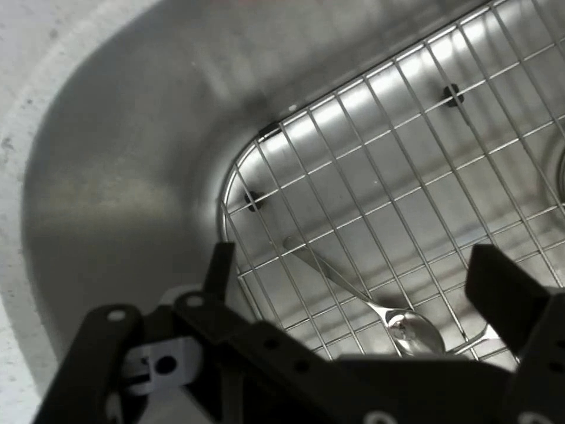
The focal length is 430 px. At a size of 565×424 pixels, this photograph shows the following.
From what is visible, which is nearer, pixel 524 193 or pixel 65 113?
pixel 65 113

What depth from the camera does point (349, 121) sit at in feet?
1.236

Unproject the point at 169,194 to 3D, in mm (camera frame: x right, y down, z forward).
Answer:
(-91, -14, 343)

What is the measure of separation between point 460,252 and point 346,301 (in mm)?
104

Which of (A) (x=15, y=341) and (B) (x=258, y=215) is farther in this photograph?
(B) (x=258, y=215)

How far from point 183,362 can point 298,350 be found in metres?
0.040

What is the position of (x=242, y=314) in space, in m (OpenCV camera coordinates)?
(-0.037, 0.095, 0.396)

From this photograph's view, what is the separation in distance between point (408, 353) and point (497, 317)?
0.244 meters

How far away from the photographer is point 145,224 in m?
0.310

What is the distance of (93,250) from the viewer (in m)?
0.251

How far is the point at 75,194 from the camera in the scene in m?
0.237

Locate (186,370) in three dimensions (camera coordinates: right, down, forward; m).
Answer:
(-0.026, 0.043, 0.115)

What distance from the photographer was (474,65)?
0.358m

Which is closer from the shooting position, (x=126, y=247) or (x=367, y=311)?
(x=126, y=247)

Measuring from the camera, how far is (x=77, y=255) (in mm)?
238

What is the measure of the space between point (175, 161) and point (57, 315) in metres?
0.156

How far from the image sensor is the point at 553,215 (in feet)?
1.165

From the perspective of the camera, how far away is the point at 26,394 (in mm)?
189

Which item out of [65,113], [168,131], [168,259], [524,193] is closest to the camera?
[65,113]

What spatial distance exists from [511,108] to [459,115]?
0.039 meters

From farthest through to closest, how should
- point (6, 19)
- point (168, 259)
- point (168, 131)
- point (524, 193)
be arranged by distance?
point (524, 193) > point (168, 259) > point (168, 131) > point (6, 19)

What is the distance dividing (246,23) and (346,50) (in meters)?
0.112

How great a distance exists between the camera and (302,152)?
388 mm
